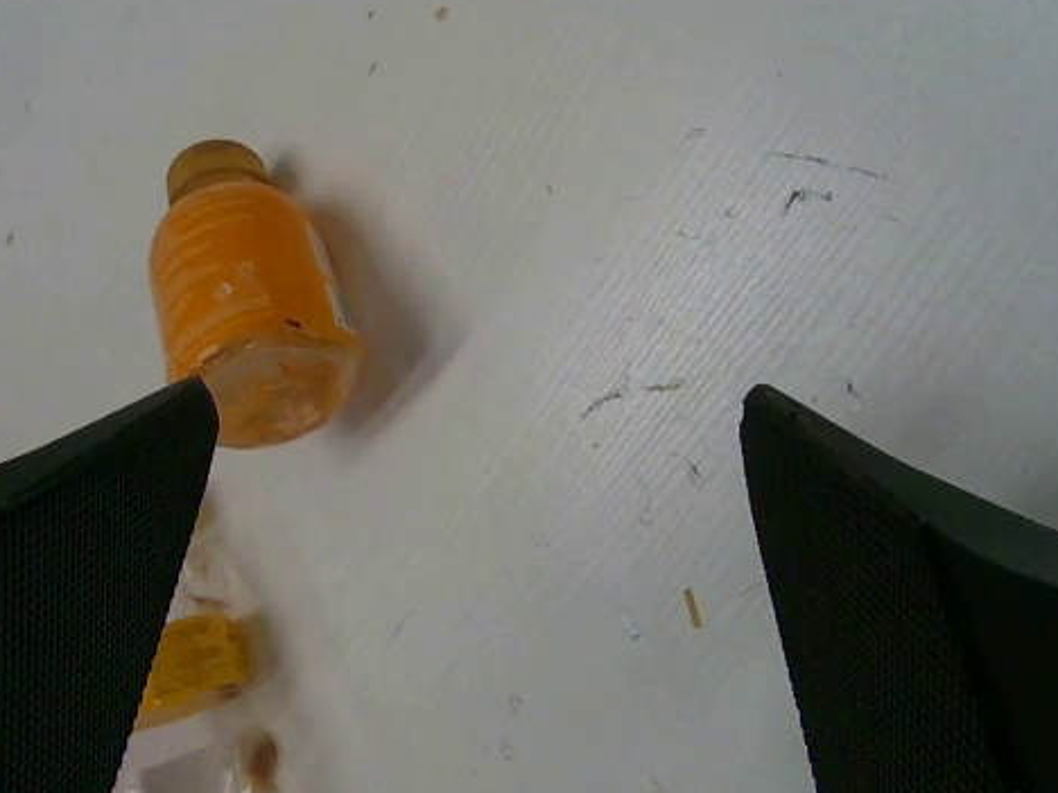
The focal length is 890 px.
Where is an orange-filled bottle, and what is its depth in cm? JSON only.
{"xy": [245, 288], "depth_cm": 27.9}
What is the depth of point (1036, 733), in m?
0.067
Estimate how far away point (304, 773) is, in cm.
33.1
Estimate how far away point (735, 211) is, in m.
0.257
